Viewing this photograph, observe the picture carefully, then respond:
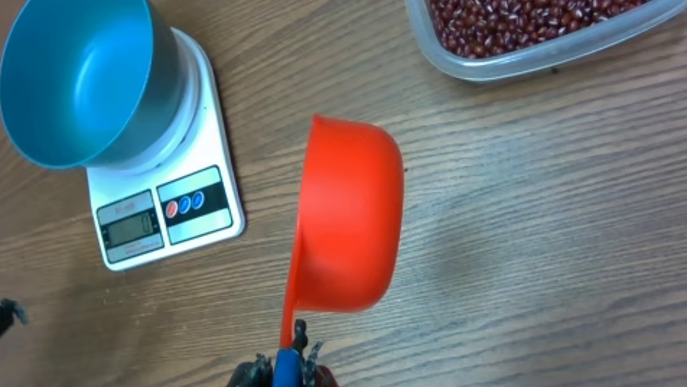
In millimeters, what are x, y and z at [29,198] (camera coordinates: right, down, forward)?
(-348, 5, 486)

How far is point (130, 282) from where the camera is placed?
0.43 m

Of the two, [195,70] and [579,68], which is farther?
[195,70]

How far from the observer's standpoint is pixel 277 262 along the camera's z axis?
0.39m

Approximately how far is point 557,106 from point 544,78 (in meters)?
0.02

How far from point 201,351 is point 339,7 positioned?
0.32 meters

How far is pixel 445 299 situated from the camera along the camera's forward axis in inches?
13.60

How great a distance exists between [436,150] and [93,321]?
363mm

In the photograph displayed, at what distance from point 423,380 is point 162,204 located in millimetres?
263

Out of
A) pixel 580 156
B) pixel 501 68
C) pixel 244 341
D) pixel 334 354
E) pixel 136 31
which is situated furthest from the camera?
pixel 136 31

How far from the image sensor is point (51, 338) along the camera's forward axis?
0.45 meters

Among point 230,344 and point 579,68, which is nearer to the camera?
point 579,68

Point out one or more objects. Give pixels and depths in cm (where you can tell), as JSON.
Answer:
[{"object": "orange-red scoop", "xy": [344, 220]}, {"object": "blue bowl", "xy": [77, 59], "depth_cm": 42.3}, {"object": "clear tub", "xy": [562, 48]}]

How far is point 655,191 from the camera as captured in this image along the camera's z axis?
32.0 cm

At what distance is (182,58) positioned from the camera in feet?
1.28

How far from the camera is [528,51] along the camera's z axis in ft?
0.93

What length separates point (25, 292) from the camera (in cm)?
47.0

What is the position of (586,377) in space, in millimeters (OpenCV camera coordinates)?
(157, 120, 313)
